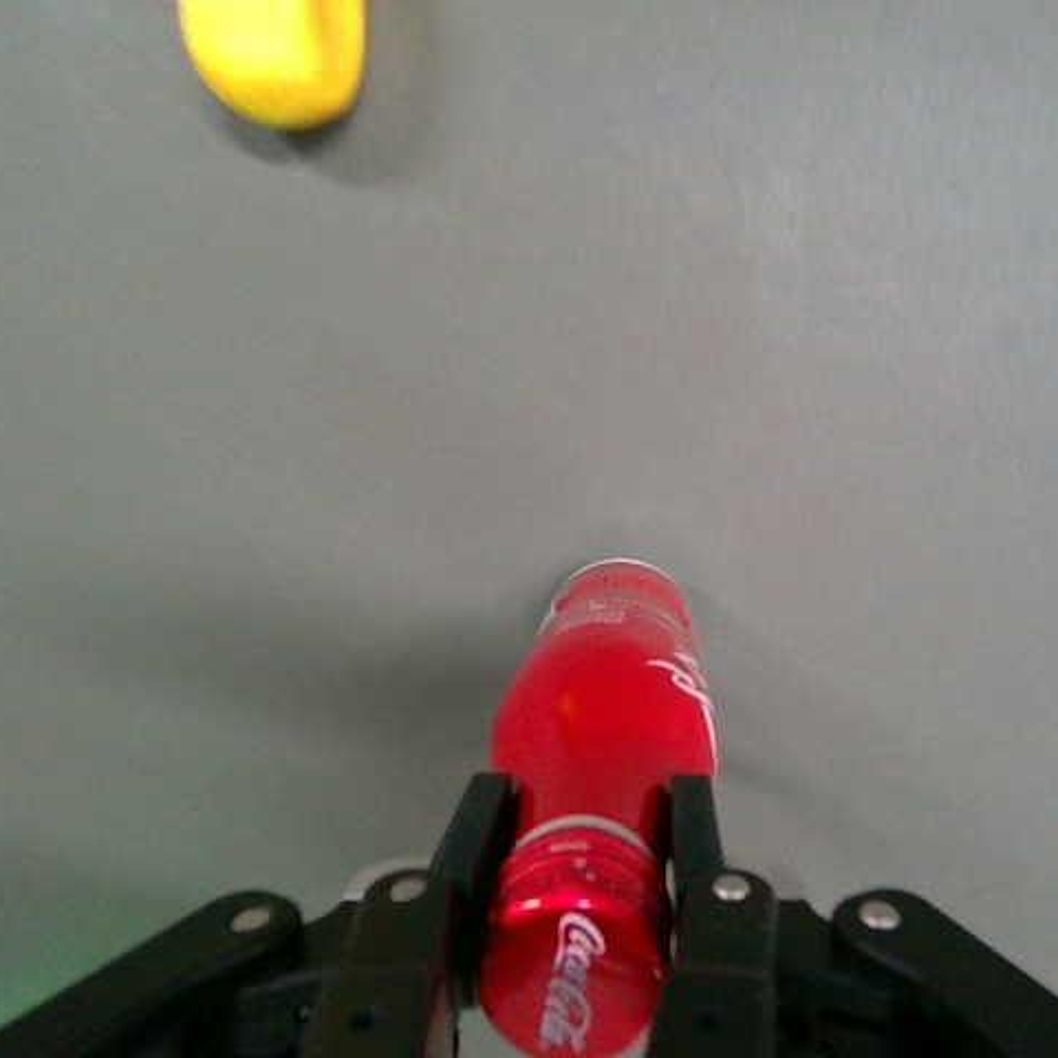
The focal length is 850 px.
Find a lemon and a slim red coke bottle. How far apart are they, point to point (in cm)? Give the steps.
Lemon: pixel (281, 60), depth ≈ 24.9 cm
Slim red coke bottle: pixel (605, 715), depth ≈ 15.6 cm
Gap in the image plane ≈ 19.9 cm
Depth gap = 24.9 − 15.6 = 9.3 cm
Total distance = √(gap in the image plane² + depth gap²) = √(19.9² + 9.3²) = 22.0 cm
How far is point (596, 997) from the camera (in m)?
0.107
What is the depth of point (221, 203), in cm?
29.1
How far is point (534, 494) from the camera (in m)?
0.304
